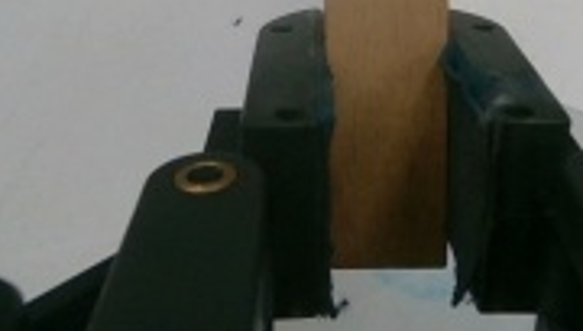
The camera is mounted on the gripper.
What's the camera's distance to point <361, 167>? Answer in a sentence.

In camera coordinates, point <361, 167> has a depth of 3.9 in.

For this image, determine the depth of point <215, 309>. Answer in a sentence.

From where the picture was taken, point <215, 309> is about 2.4 in away.

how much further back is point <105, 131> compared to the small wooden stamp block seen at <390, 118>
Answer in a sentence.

Measured from the camera, point <105, 131> sits behind the small wooden stamp block seen at <390, 118> by 4.4 in.

